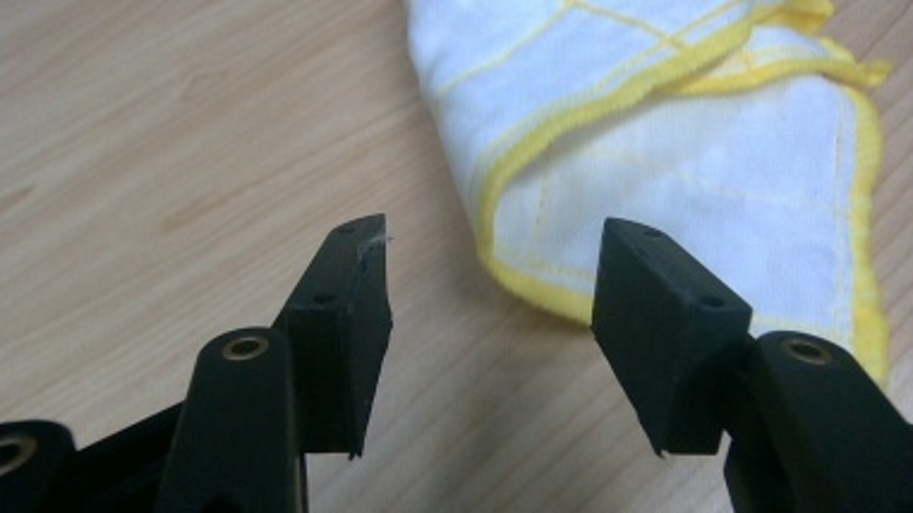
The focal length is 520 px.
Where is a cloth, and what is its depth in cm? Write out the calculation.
Position in the image: (645, 97)
Endpoints: (451, 167), (875, 167)
Apparent size = 875 − 451 = 424 px
Physical size ≈ 12.4 cm
Depth = focal length × physical size / apparent size = 520 × 12.4 / 424 = 15.2 cm
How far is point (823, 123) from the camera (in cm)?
15.2
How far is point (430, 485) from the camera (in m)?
0.129
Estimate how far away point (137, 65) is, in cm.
22.4
